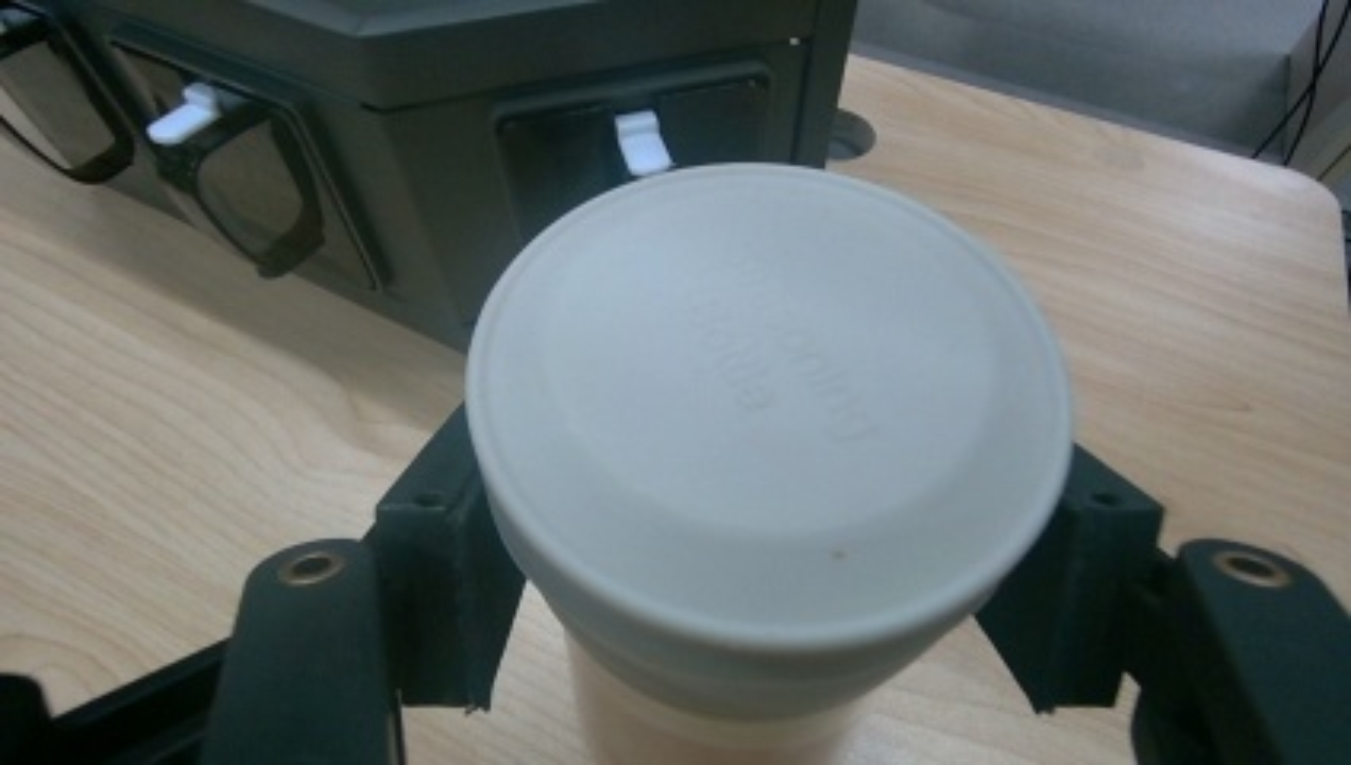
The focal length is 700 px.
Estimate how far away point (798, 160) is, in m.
0.21
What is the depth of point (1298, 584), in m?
0.06
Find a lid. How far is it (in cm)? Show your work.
Pixel: (766, 396)
Edge pixels: (469, 409), (1069, 409)
Size in pixels = 1069 - 469 = 600 px
Real size ≈ 5.6 cm
Distance = focal length * real size / size in pixels = 700 * 5.6 / 600 = 6.5 cm
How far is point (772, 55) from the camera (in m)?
0.19
